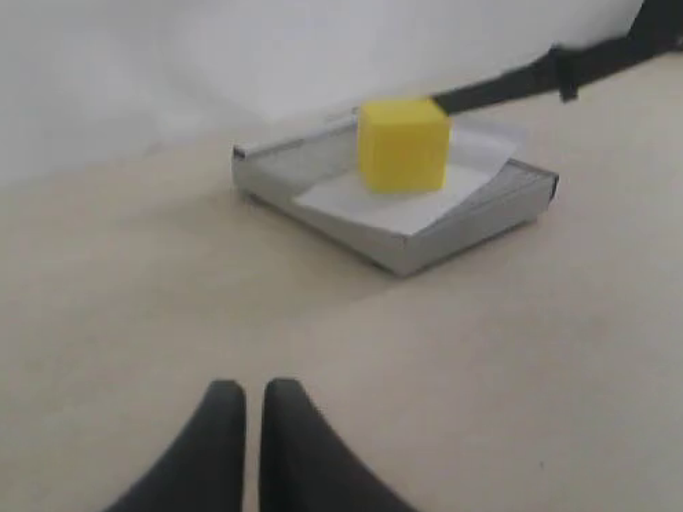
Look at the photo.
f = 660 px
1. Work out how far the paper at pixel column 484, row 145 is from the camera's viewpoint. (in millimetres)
591
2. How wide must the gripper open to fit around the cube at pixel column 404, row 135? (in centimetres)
7.0
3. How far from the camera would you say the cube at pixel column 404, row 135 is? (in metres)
0.521
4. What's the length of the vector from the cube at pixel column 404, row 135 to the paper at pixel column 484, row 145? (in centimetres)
11.2
